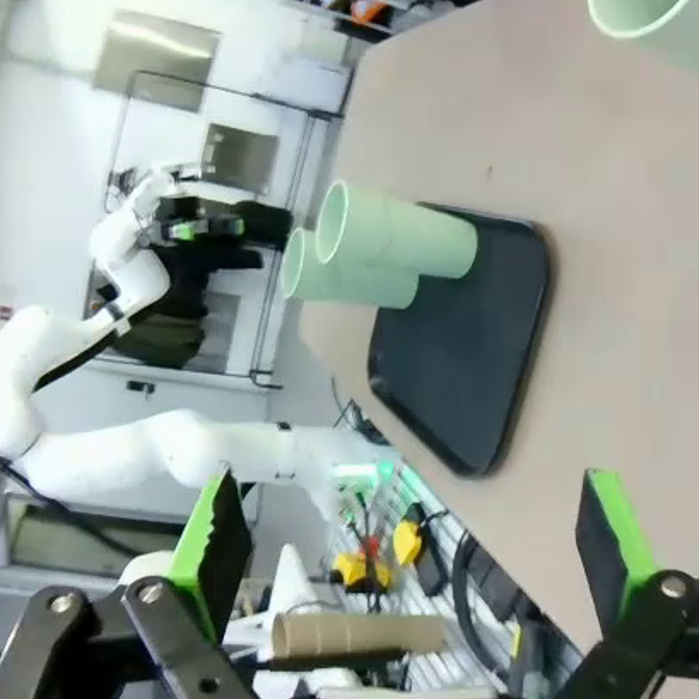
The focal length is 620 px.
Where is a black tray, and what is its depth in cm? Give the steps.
Location: (452, 356)
Edges: (425, 443), (488, 216)
Apparent span = sqrt((488 - 425)**2 + (443 - 216)**2) = 236 px
True span ~ 25.9 cm
Distance = focal length * true span / apparent span = 620 * 25.9 / 236 = 68.0 cm
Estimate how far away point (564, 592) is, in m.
0.46
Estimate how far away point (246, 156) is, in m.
4.18
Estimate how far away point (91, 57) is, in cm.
366.3
